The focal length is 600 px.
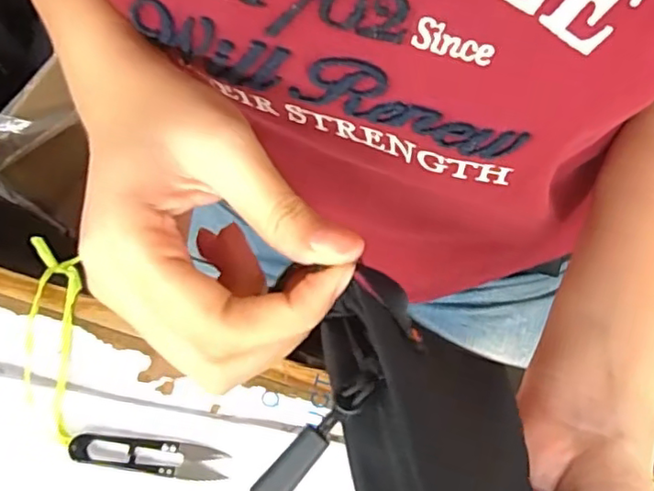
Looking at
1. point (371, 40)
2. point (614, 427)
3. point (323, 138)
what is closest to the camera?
point (371, 40)

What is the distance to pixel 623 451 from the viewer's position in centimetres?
21.0

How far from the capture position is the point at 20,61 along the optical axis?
0.984 meters

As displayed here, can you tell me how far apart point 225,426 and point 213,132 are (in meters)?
0.278

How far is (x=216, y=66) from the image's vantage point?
0.236m

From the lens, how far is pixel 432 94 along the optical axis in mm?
205

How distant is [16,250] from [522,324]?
0.831m

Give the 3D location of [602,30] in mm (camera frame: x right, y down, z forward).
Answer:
(80, -63, 171)

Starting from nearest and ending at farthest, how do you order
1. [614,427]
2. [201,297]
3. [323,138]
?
1. [201,297]
2. [614,427]
3. [323,138]

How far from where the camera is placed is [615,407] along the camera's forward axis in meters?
0.222

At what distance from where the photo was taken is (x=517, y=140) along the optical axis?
0.210 m

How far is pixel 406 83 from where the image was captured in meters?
0.205

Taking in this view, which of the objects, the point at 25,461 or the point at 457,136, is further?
the point at 25,461

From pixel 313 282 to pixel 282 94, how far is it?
9.3 cm

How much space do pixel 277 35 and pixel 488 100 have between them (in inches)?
2.97

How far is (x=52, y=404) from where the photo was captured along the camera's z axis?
417 millimetres

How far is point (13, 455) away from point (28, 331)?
8.0cm

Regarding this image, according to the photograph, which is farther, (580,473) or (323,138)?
(323,138)

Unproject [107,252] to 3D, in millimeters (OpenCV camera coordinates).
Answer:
(-63, 2, 176)

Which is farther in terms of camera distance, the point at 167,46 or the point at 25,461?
the point at 25,461

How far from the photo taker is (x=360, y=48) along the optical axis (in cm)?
19.9

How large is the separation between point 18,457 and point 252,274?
293 mm

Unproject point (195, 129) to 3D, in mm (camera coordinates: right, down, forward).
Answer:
(-41, -37, 191)
